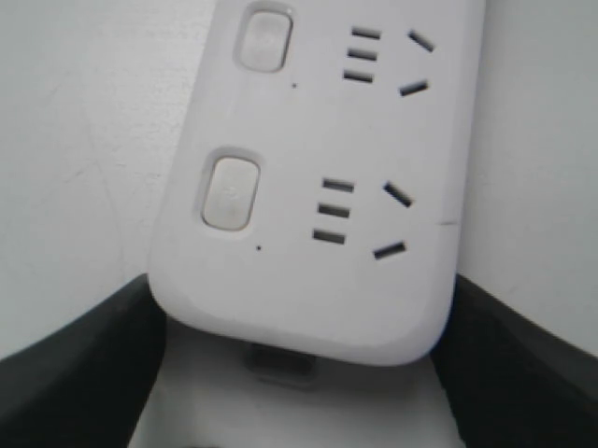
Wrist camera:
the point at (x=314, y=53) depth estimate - 4.1 in
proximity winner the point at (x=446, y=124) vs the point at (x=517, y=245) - the point at (x=446, y=124)
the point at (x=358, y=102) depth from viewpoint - 4.0 in
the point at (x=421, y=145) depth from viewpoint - 3.9 in
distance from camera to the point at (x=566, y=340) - 5.2 in
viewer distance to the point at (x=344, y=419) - 5.0 in
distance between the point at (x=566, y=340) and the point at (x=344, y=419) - 2.7 in
